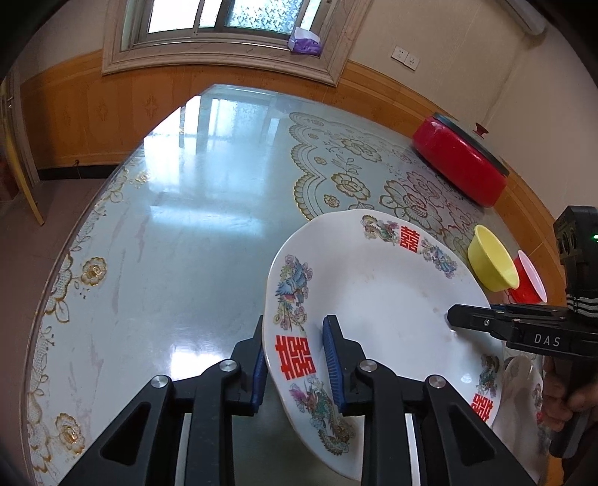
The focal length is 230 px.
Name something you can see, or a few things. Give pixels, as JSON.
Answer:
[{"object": "glass-topped table", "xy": [187, 224]}]

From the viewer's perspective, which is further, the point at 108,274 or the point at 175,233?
the point at 175,233

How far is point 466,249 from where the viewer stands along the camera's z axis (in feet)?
0.972

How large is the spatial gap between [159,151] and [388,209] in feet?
1.005

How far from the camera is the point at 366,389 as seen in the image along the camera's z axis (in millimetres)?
69

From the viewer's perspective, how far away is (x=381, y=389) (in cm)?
6.3

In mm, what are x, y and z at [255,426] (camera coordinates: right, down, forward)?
(-24, 94, 104)

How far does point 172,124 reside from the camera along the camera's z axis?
0.908 feet

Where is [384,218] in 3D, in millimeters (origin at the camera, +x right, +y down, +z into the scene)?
(74, -36, 185)

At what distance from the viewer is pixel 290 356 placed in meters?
0.094

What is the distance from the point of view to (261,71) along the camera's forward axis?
2.823 ft

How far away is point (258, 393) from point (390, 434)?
0.046 m

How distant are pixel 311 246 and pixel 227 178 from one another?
137mm

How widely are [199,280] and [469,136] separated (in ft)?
2.051

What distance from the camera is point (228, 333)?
135 millimetres

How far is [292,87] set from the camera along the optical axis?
0.944 meters

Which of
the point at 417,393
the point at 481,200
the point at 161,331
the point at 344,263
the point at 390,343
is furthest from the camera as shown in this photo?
the point at 481,200

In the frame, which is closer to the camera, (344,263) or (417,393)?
(417,393)
